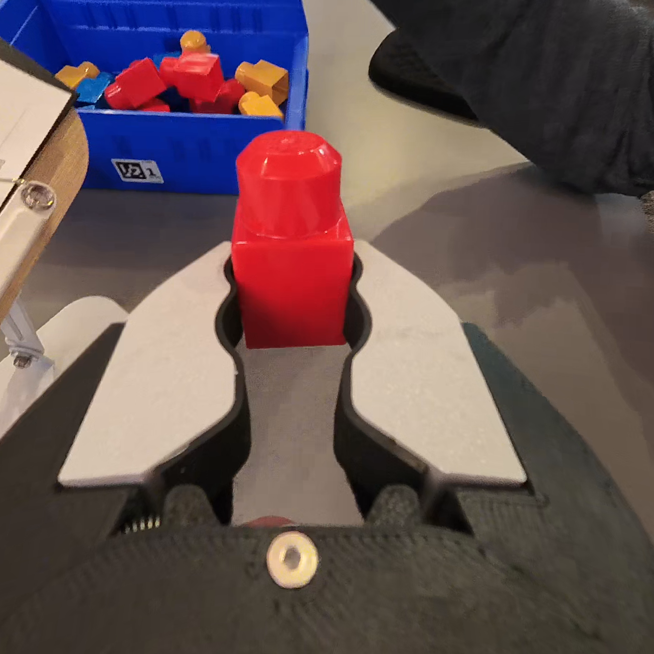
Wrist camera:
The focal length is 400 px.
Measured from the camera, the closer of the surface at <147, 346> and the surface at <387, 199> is the surface at <147, 346>.
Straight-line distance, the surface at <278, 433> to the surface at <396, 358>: twenty-three centimetres.
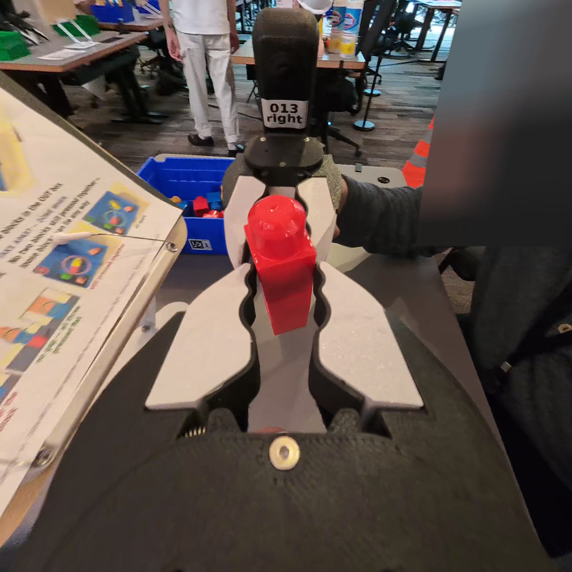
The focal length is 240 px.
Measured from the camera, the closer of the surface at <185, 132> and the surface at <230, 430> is the surface at <230, 430>.
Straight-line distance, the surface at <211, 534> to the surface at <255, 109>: three hundred seventy-six centimetres.
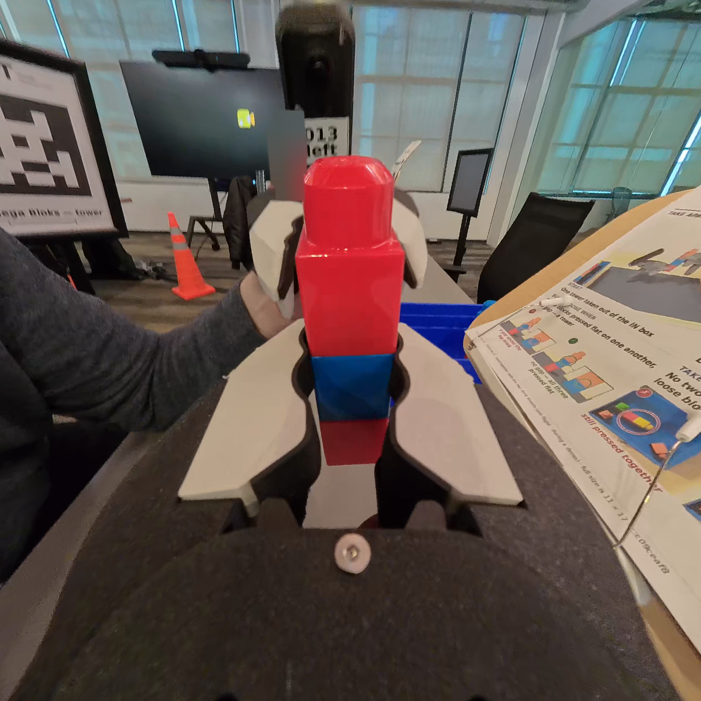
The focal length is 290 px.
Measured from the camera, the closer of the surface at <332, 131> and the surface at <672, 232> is the surface at <332, 131>.
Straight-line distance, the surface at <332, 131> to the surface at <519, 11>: five hundred fifty-three centimetres.
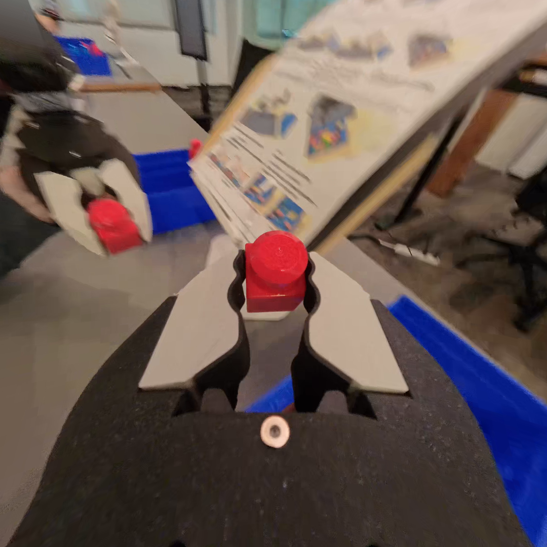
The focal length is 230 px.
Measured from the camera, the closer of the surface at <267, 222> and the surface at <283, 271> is the surface at <283, 271>.
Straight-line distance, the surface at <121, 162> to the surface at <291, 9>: six hundred eleven centimetres.
